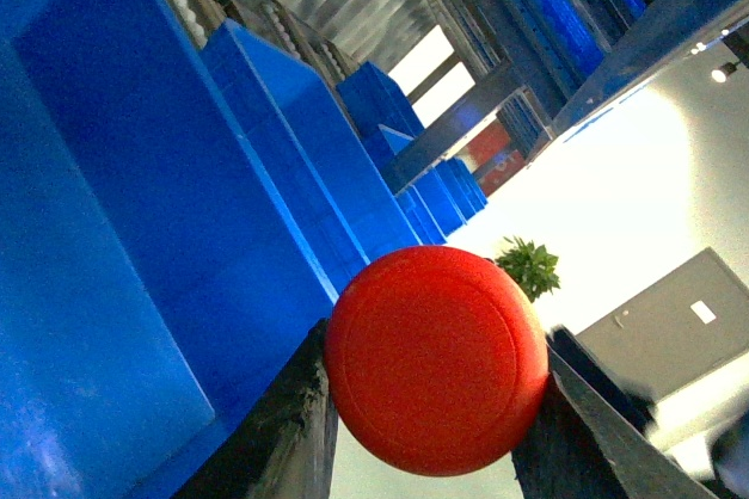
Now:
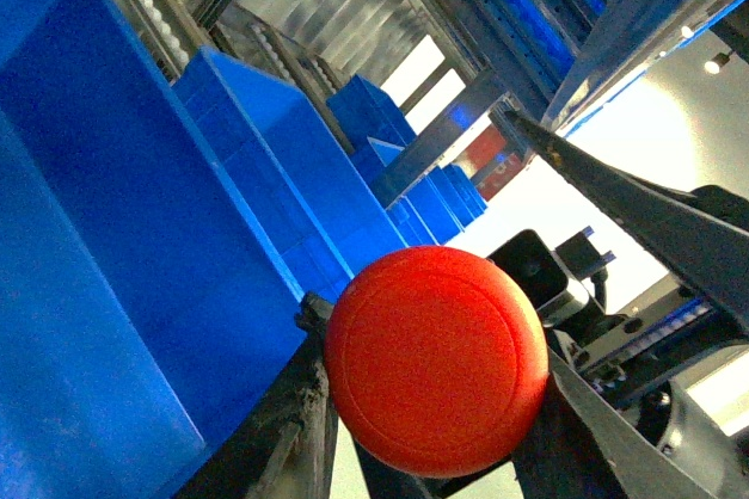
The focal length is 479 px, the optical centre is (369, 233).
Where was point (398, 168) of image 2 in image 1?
[407, 158]
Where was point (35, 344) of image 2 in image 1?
[54, 304]
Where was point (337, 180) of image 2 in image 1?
[348, 164]
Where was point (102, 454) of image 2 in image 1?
[117, 416]
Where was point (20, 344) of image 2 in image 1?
[41, 303]
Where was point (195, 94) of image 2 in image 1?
[218, 67]
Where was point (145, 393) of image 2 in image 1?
[159, 360]
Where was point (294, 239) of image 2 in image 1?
[309, 217]
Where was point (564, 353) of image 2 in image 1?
moved
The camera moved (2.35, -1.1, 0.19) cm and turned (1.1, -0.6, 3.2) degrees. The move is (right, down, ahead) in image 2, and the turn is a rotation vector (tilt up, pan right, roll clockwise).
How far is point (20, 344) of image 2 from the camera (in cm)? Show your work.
In image 1: (41, 303)
Lens distortion: small
With the camera's turn undone = (41, 303) rotated by (-1.1, 0.6, -3.2) degrees = (52, 330)
Parallax in x = 52 − 20 = 32 px
Pixels from centre = 52 − 369 = -317 px
Depth = (focal length × move right − pixels from centre × move ahead) / parallax = (479 × 2.35 − (-317) × 0.19) / 32 = (1125.65 − (-60.23)) / 32 = 1185.88 / 32 = 37.1 cm
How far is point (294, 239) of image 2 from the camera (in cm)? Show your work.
In image 1: (309, 217)
Lens distortion: small
With the camera's turn undone = (309, 217) rotated by (-1.1, 0.6, -3.2) degrees = (314, 229)
Parallax in x = 314 − 294 = 20 px
Pixels from centre = 314 − 369 = -55 px
Depth = (focal length × move right − pixels from centre × move ahead) / parallax = (479 × 2.35 − (-55) × 0.19) / 20 = (1125.65 − (-10.45)) / 20 = 1136.1 / 20 = 56.8 cm
